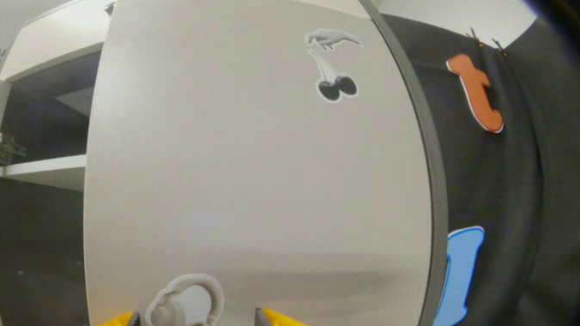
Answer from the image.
Operator: Let me know how far beyond the spot at 236,253 the spot at 319,101 sits along the viewing direction.
Robot: 4.8 centimetres
Operator: Checking: how far is the spot at 57,160 from the spot at 236,253?
Robot: 27.7 centimetres
Operator: Please give distance of the spot at 254,1 from the spot at 265,205.
Robot: 20.3 centimetres
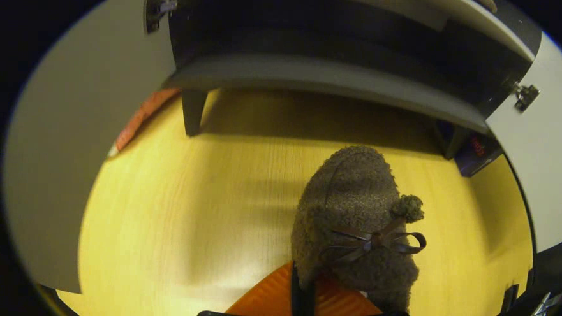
Operator: Let me know how far beyond the spot at 183,267 the spot at 254,116 sits along the viewing direction.
Robot: 11.3 centimetres
Operator: Checking: how far is the spot at 428,271 from the spot at 289,115?
Robot: 27.6 centimetres
Operator: Please give distance of the spot at 254,116 from the spot at 335,139.
Robot: 10.9 centimetres
